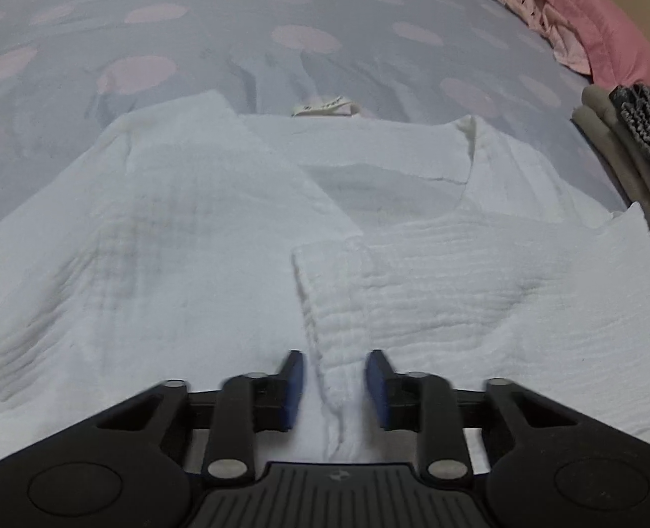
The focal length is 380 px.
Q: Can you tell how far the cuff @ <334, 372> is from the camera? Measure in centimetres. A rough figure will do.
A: The camera is 15 cm from the cuff @ <334, 372>.
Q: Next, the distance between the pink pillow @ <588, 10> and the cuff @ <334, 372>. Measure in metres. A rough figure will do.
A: Estimated: 0.89 m.
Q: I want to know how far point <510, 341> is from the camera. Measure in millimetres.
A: I'd say 173 mm.
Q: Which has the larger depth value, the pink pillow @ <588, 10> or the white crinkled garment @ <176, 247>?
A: Farther: the pink pillow
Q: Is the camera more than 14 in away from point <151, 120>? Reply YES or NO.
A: NO
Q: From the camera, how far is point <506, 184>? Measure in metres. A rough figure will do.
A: Maybe 0.26 m.
